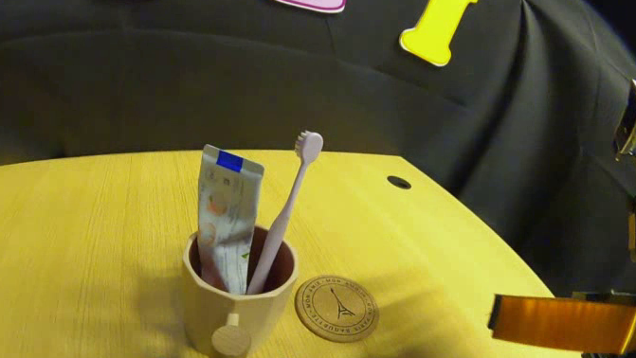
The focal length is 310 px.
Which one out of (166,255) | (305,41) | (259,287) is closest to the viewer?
(259,287)

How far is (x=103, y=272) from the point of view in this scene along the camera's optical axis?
224mm

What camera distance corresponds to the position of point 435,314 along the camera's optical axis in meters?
0.312

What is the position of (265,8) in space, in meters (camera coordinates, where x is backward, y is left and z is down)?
(-0.367, 0.049, -0.280)

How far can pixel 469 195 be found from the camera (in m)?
0.867

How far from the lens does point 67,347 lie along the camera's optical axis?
14.1 centimetres

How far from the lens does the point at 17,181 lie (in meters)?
0.294

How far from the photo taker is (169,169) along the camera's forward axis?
431mm

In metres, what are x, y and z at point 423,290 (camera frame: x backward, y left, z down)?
(-0.347, -0.142, 0.148)

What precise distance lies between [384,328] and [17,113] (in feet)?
1.901

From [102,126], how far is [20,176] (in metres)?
0.170

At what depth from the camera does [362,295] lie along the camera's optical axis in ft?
1.011

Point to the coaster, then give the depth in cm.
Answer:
(336, 309), 27.9 cm

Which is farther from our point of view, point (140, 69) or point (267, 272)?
point (140, 69)

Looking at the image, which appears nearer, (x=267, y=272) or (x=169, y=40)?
(x=267, y=272)

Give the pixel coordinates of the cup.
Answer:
(236, 300)

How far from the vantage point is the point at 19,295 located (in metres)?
0.155

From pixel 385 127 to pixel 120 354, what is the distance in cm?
62.6

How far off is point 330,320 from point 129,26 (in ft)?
1.498
